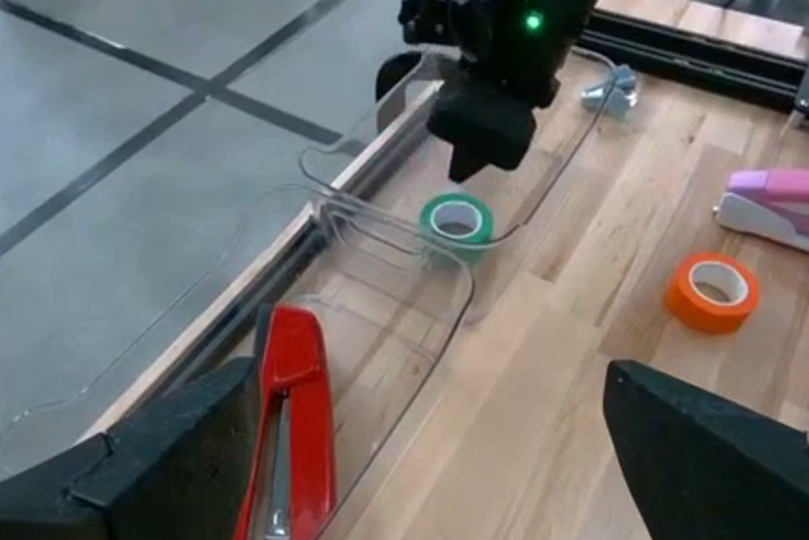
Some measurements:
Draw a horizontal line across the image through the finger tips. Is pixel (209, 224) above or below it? above
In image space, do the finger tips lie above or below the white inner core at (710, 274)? below
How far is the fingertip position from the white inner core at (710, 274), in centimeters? around 44.1 cm
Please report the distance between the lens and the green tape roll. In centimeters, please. around 53.4 cm
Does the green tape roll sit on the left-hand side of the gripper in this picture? no
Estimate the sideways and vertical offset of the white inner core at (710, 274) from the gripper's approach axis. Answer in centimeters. 24.7 cm right, 9.3 cm down
